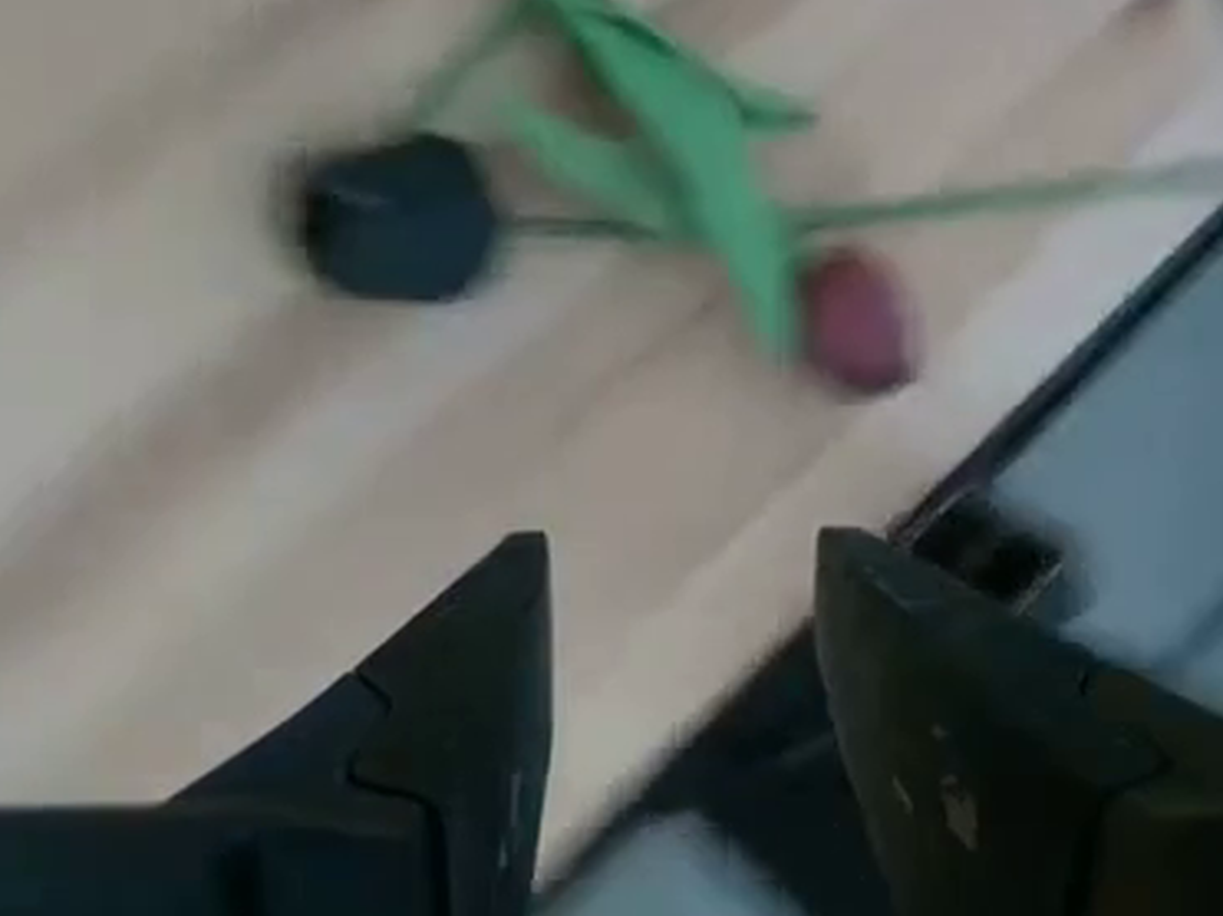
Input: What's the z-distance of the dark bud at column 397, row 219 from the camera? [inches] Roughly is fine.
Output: 8
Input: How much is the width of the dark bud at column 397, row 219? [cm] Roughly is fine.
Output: 4
